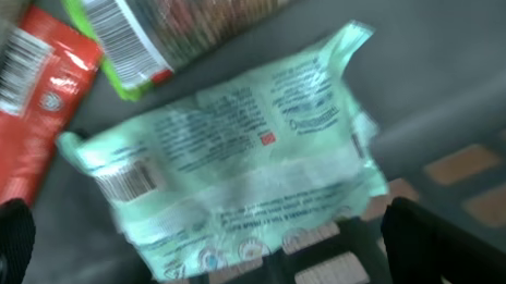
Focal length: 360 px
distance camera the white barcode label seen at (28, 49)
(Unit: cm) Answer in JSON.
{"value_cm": 14.1}
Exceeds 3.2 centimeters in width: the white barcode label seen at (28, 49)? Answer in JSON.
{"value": false}
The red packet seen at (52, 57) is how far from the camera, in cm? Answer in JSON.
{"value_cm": 14.2}
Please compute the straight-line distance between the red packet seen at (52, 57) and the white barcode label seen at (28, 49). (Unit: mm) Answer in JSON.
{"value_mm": 10}
